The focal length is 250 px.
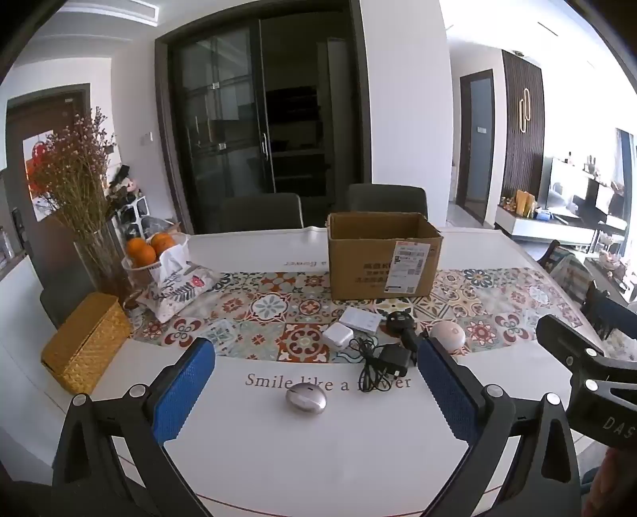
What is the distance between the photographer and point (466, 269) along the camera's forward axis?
61.7 cm

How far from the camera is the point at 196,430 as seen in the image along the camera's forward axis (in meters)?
0.295

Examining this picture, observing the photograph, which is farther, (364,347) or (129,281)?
(129,281)

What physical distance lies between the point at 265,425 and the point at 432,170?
5.790ft

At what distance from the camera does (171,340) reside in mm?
463

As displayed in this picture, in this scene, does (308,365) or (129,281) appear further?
(129,281)

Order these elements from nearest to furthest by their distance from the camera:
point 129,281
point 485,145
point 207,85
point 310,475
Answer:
point 310,475 → point 129,281 → point 207,85 → point 485,145

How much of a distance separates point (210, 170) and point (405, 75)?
1.633 metres

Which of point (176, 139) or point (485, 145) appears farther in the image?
point (485, 145)

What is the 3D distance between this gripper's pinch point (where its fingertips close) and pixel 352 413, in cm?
26.9

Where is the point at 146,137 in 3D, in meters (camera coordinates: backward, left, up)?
(-1.440, 1.405, 1.107)

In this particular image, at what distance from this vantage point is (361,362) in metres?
0.403

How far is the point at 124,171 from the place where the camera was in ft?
5.068

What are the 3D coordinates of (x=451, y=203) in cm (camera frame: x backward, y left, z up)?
(-348.1, -223.2, 109.7)

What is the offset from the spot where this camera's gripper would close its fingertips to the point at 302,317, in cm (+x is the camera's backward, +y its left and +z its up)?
(-38.4, 2.9, -6.5)

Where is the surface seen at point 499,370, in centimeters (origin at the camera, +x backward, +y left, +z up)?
(-33.2, -34.1, -18.7)

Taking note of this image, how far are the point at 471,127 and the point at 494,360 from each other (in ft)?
12.881

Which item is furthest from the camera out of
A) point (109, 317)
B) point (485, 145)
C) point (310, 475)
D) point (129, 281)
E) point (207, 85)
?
point (485, 145)

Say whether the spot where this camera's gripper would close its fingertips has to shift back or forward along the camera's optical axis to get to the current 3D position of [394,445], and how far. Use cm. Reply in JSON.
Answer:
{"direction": "forward", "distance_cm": 13.7}

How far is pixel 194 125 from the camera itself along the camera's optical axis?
1.512 metres

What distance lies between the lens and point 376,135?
141.0cm

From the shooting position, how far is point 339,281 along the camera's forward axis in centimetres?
50.9

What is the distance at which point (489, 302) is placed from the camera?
0.489 meters

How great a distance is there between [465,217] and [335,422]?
11.563 ft

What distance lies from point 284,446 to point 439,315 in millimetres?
400

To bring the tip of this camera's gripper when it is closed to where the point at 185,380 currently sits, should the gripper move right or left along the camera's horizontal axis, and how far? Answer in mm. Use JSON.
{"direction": "left", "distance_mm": 51}
